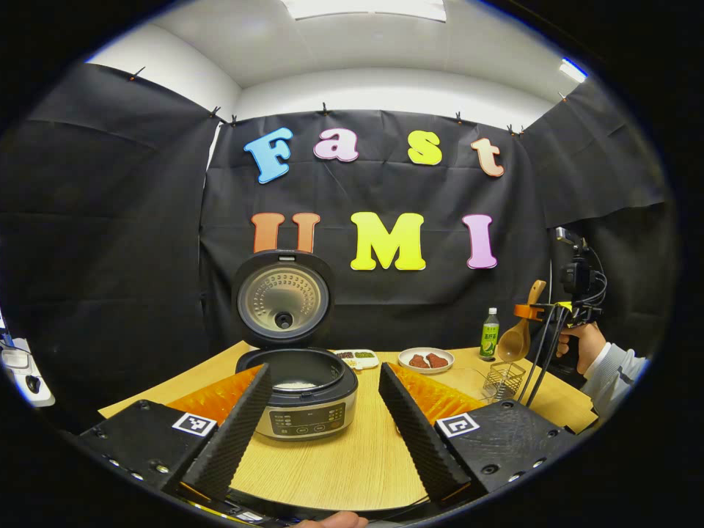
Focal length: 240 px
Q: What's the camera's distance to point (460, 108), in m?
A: 0.991
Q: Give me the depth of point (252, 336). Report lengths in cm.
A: 43.1
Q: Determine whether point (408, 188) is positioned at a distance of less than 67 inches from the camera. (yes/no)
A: yes
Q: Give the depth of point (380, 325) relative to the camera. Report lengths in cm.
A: 94.7
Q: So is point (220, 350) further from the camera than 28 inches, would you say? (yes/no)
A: yes
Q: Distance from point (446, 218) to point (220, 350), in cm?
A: 124.6
